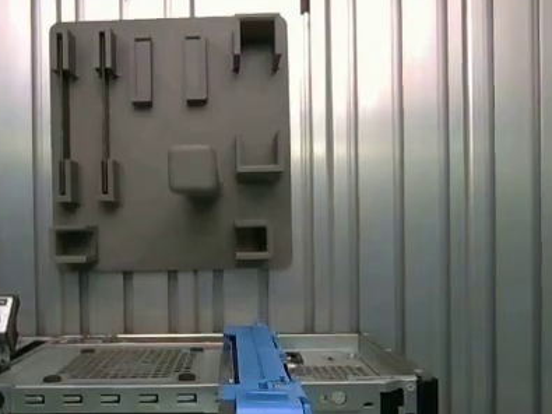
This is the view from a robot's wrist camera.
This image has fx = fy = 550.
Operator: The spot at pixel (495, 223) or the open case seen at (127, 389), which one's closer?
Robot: open case seen at (127, 389)
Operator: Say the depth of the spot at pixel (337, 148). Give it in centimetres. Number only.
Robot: 49.7
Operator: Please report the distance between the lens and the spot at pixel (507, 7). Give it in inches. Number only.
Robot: 20.3
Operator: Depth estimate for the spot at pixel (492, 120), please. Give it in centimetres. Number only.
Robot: 50.9
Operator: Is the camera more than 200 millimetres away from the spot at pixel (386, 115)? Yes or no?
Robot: yes
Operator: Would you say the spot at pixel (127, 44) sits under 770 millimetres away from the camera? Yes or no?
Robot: yes
